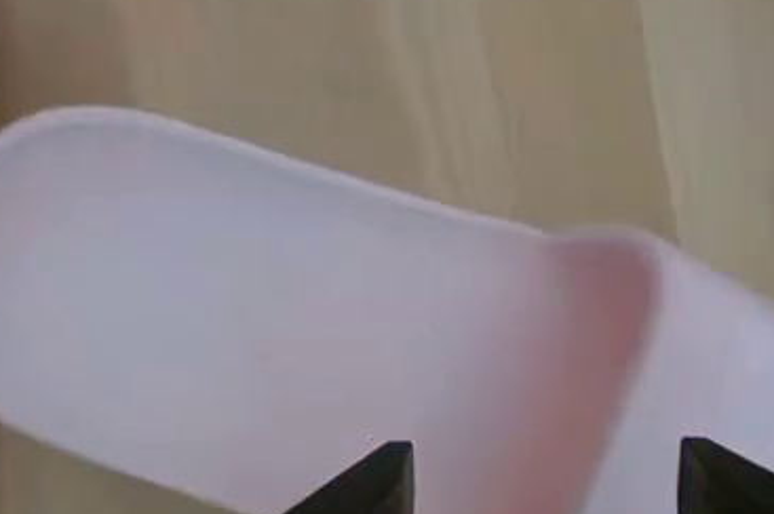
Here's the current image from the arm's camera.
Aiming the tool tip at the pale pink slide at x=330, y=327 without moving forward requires 2 inches left and 0 inches up.
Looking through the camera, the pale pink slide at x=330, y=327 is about 7 inches away.
